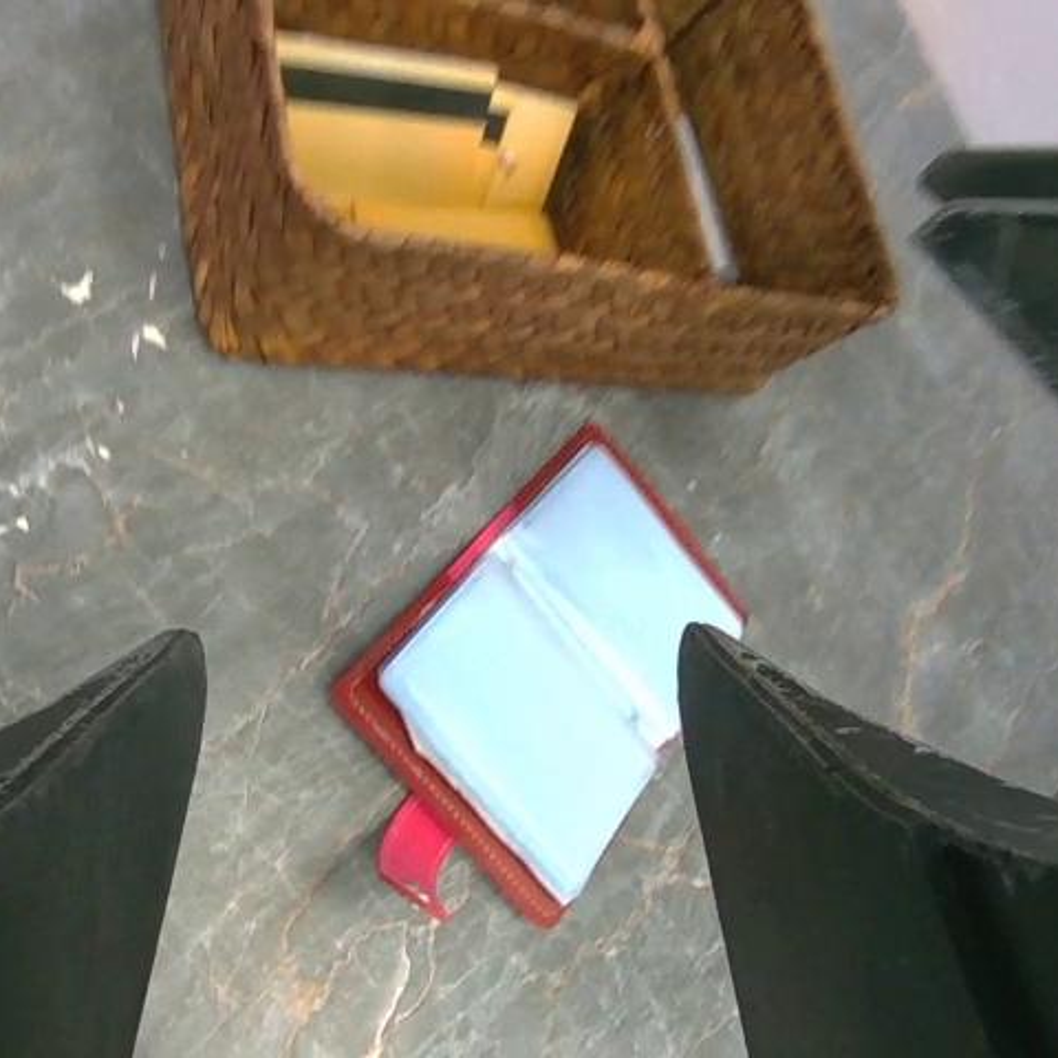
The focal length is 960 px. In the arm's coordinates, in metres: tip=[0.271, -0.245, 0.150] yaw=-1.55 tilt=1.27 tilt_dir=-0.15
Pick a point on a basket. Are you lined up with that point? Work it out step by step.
Basket: at (329, 292)
Where the gripper would land if it went straight down: (197, 751)
Error right in the image ≈ 0.014 m
Error up in the image ≈ 0.124 m
Image right, in the arm's axes = (cos(yaw), sin(yaw)) = (cos(-1.55), sin(-1.55)) = (0.021, -1.000)
Image up, in the arm's axes = (-sin(yaw), cos(yaw)) = (1.000, 0.021)
Move = error right * image right + error up * image up = 0.014 * (0.021, -1.000) + 0.124 * (1.000, 0.021) = (0.124, -0.011) m
Goal = tip + move = (0.271, -0.245) + (0.124, -0.011) = (0.395, -0.256) m
Distance to move = sqrt(0.124^2 + (-0.011)^2) = 0.124 m
Lined up (within 0.02 m)? 0.124 >= 0.02, so no
